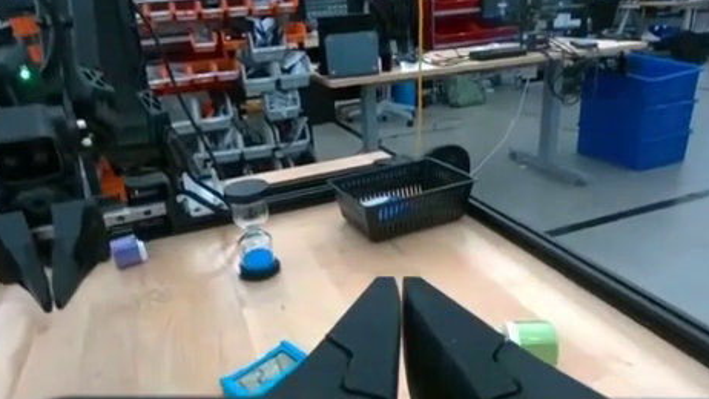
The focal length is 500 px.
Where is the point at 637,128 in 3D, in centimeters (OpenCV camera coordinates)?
(164.0, -41.2, 290.3)

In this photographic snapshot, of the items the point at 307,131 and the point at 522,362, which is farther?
the point at 307,131

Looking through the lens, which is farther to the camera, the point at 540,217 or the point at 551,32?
the point at 551,32

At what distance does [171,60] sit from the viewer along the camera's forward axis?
2.130 metres

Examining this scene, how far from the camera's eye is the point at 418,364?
3.39 inches

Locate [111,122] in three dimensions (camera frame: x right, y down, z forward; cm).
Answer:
(-23.2, -7.4, 47.2)

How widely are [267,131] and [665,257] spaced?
180.9 cm

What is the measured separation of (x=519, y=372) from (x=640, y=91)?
3248mm

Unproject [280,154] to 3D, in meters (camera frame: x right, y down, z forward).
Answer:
(-0.343, -0.206, 2.288)

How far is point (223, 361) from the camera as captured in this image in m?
0.406

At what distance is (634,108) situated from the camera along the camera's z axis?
2.886 m

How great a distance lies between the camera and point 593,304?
44.3cm

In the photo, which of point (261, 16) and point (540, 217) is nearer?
point (261, 16)

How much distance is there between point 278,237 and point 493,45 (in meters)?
2.482

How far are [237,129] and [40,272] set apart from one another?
78.52 inches

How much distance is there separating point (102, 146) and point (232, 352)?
0.236 m

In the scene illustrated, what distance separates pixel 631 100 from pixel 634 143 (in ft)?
0.834

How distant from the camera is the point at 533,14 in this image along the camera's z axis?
308.4 cm

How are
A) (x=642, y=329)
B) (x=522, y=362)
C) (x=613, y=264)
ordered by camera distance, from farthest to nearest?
(x=613, y=264) → (x=642, y=329) → (x=522, y=362)

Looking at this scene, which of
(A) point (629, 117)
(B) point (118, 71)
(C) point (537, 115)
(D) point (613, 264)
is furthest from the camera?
(C) point (537, 115)

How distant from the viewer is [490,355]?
0.226 feet

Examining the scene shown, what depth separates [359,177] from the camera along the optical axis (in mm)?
662

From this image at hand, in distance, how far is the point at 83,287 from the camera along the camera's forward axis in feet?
1.749
